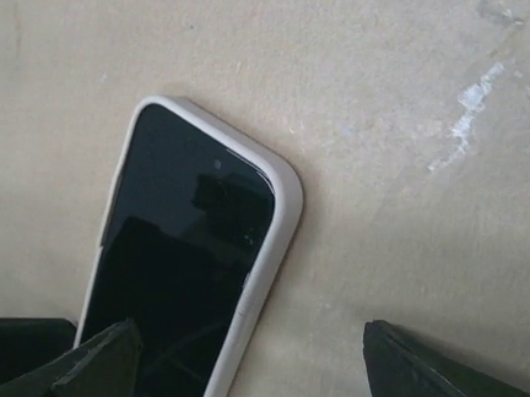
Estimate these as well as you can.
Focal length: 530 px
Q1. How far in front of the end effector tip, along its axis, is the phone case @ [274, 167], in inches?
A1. 1.4

